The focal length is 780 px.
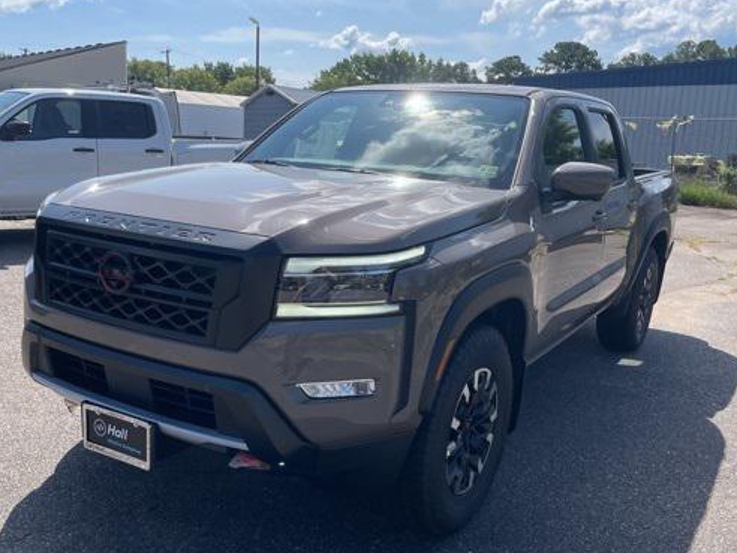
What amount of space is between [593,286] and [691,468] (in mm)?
1167

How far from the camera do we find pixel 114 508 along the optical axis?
3276 millimetres

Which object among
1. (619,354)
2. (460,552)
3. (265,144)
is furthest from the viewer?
(619,354)

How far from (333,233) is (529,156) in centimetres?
149

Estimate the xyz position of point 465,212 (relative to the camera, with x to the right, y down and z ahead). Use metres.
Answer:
(0.39, -0.26, 3.16)

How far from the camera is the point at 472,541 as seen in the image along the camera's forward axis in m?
3.23

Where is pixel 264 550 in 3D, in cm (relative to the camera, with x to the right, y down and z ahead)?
(-41, 108, 305)

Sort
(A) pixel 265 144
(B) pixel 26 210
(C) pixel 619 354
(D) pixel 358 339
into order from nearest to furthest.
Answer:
(D) pixel 358 339 → (A) pixel 265 144 → (C) pixel 619 354 → (B) pixel 26 210

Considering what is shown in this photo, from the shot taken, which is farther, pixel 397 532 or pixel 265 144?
pixel 265 144

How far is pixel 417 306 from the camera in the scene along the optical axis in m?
2.70

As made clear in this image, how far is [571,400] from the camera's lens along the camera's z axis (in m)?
5.00

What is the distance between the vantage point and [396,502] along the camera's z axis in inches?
117

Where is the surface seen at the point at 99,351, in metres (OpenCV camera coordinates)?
(-0.98, 0.27, 2.83)

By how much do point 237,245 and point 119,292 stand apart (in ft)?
1.73

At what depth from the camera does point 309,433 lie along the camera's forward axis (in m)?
2.59

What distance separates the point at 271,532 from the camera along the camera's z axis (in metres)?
3.18

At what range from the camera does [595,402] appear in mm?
5007

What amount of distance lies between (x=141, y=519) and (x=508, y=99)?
9.03 ft

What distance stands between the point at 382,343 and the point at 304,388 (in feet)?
0.98

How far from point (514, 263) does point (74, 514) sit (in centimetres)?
213

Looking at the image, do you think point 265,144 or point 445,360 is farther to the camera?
point 265,144

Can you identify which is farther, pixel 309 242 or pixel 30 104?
pixel 30 104

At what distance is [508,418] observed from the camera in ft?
11.6
